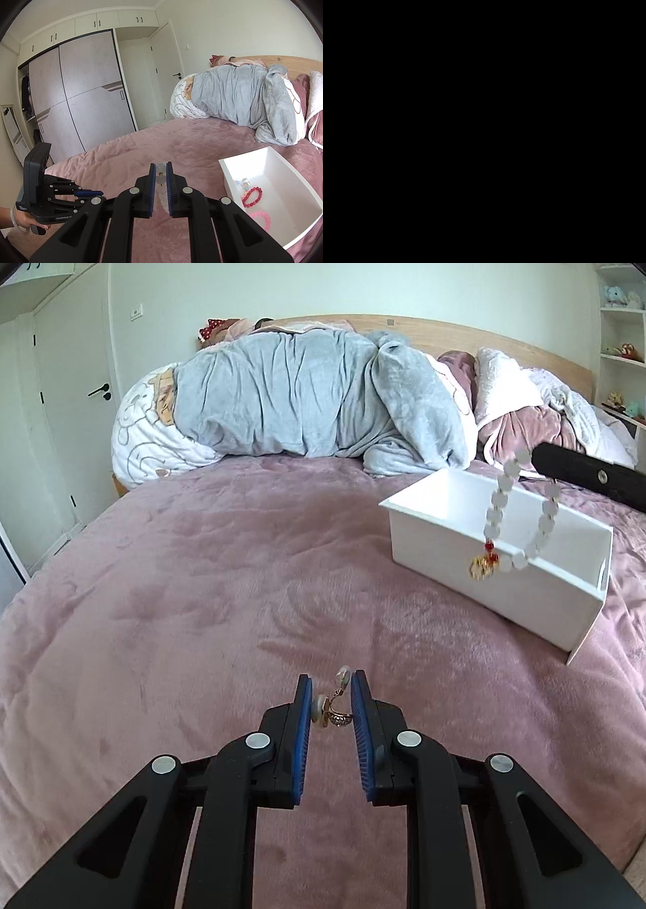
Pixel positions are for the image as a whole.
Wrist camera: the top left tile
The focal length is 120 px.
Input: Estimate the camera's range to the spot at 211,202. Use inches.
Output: Roughly 3 inches.
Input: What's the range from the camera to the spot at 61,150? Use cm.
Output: The spot at 61,150 sits about 150 centimetres away.
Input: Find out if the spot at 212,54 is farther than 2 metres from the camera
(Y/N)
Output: N.
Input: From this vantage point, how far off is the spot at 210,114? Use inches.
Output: 35 inches or so.
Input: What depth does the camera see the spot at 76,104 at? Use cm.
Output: Its depth is about 148 centimetres.
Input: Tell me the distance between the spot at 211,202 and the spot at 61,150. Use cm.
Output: It comes to 218 centimetres.
